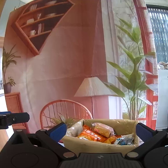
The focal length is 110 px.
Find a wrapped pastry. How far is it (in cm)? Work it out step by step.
Location: (103, 129)
Edge pixels: (91, 123), (114, 134)
Size in pixels = √((114 - 91)² + (134 - 123)²) = 25 px
Actual size ≈ 11.3 cm
Distance from the camera = focal length · actual size / size in pixels = 110 · 11.3 / 25 = 49.7 cm
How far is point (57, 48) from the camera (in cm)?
63.3
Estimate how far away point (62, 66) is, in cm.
65.9
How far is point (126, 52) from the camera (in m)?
0.68
